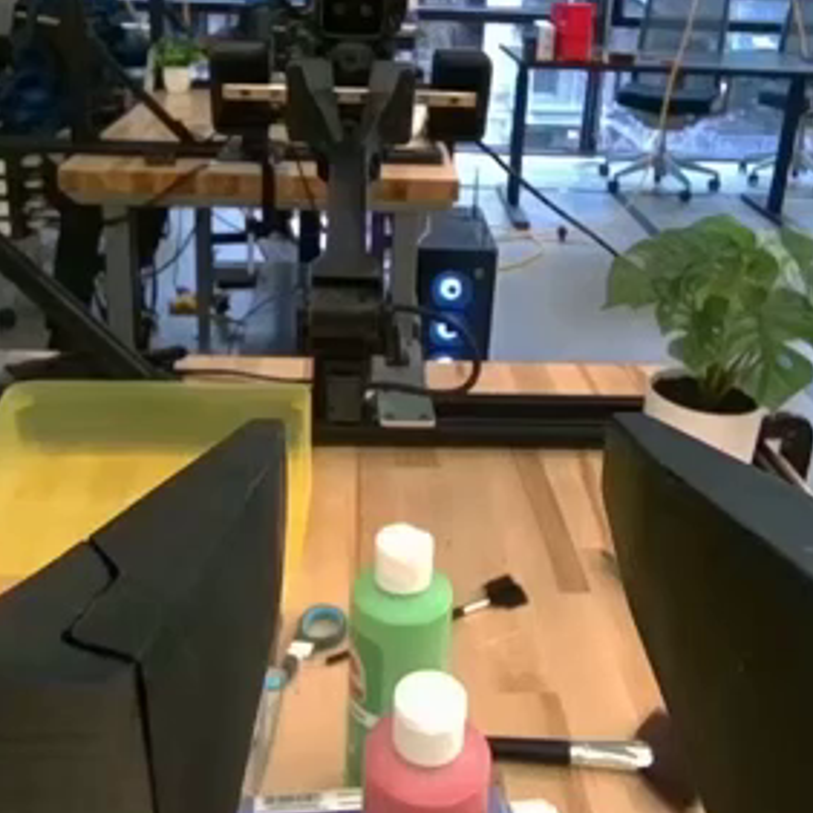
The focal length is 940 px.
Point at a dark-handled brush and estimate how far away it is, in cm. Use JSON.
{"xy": [503, 589], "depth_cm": 66.0}
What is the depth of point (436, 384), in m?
0.944
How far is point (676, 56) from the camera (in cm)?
459.8
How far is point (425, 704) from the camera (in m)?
0.347
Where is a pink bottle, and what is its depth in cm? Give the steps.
Pixel: (425, 748)
Edges: (367, 752), (488, 752)
Size in the image = 488 - 367 = 121 px
True size ~ 4.6 cm
Distance = focal length * true size / size in the image = 940 * 4.6 / 121 = 35.7 cm
